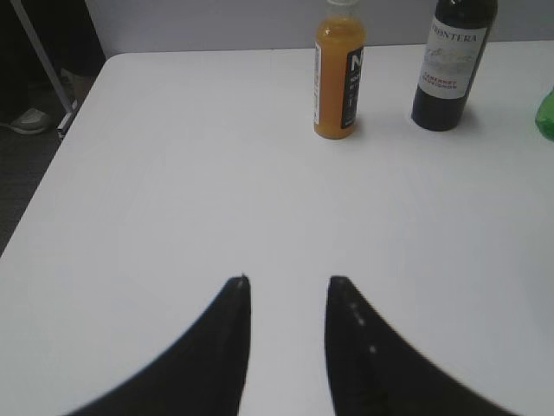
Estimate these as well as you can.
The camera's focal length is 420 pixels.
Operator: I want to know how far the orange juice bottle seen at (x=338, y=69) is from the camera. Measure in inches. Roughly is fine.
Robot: 17in, roughly.
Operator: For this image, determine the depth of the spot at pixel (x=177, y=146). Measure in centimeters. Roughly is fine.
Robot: That's 49cm.
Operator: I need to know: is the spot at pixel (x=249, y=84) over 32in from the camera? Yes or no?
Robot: no
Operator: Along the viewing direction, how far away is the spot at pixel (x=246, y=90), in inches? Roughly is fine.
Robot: Around 23in.
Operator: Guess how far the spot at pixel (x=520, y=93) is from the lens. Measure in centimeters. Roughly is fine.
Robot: Approximately 57cm.
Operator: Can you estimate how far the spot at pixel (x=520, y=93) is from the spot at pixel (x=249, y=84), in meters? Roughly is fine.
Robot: Looks like 0.36m.
